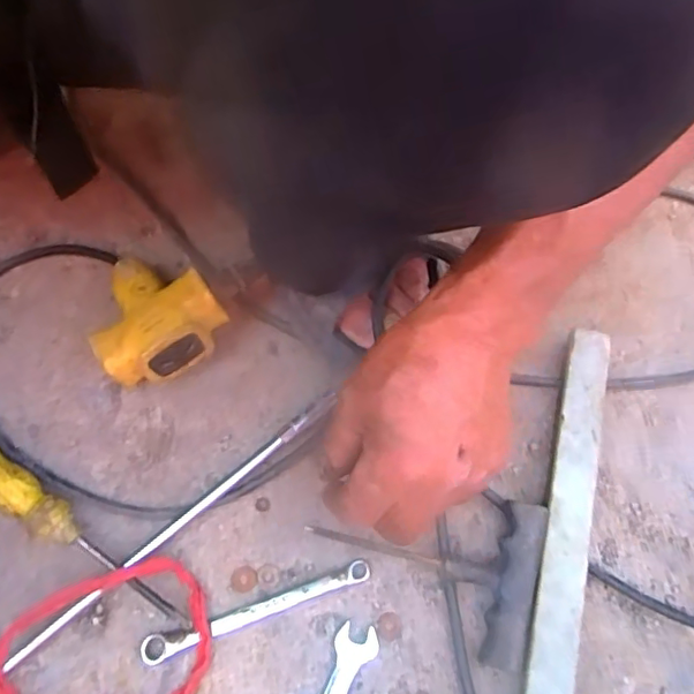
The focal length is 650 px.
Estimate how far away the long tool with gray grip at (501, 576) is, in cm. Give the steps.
Opposite edges: (305, 528), (546, 528)
Physical size parallel to the image plane: about 14.5 cm
Size in the image = 546 - 305 = 241 px
Depth = focal length * physical size / size in the image = 650 * 14.5 / 241 = 39.1 cm
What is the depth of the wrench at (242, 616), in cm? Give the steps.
Opposite edges: (140, 655), (371, 570)
Physical size parallel to the image plane: about 14.6 cm
Size in the image = sqrt((371 - 140)^2 + (655 - 570)^2) = 246 px
Depth = focal length * physical size / size in the image = 650 * 14.6 / 246 = 38.6 cm
